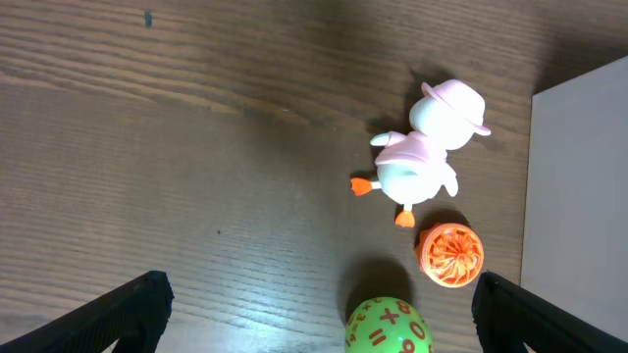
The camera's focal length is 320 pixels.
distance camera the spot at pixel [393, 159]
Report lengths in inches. Looks like 9.5 inches.
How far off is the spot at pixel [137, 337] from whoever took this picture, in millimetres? Its depth is about 86 millimetres.
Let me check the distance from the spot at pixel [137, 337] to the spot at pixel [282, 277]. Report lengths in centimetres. About 19.3 centimetres apart.
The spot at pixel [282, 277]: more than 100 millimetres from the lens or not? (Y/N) Y
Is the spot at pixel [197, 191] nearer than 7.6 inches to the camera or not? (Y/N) N
